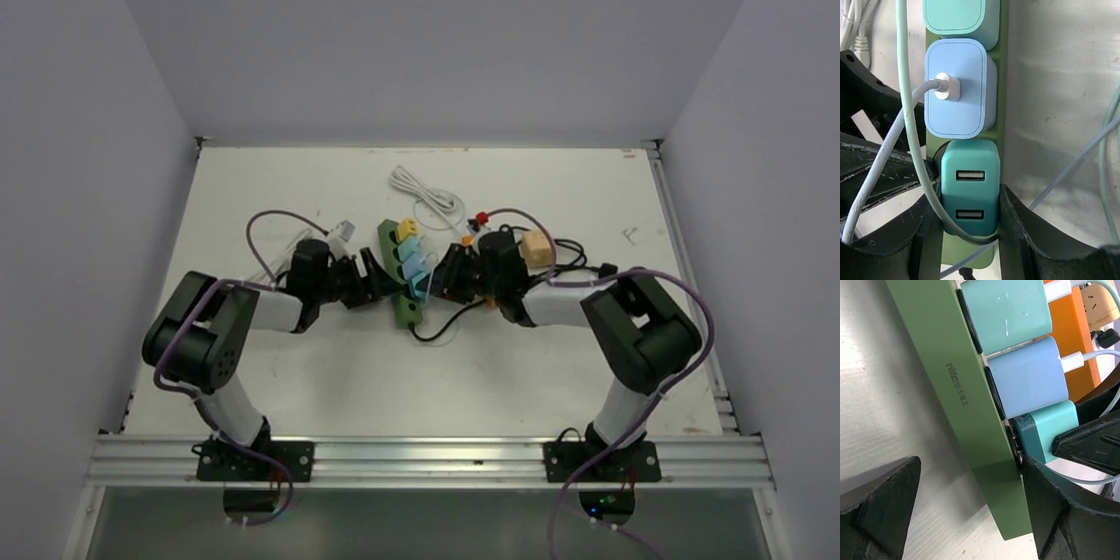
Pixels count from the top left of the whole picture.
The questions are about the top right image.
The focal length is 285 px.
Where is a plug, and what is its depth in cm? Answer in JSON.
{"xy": [967, 188], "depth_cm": 12.9}
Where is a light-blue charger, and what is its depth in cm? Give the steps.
Pixel: (971, 116)
Edges: (959, 138), (961, 39)
Span in the image = sqrt((961 - 959)^2 + (138 - 39)^2) = 99 px
Physical span: about 4.4 cm
Depth = focal length * physical span / span in the image = 285 * 4.4 / 99 = 12.7 cm
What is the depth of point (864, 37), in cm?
35.4
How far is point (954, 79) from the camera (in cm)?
12.3
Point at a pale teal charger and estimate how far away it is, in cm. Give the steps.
Pixel: (953, 1)
Edges: (923, 14), (999, 14)
Span in the image = 999 - 923 = 76 px
Physical span: about 3.5 cm
Depth = focal length * physical span / span in the image = 285 * 3.5 / 76 = 13.1 cm
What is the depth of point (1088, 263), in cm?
3.2
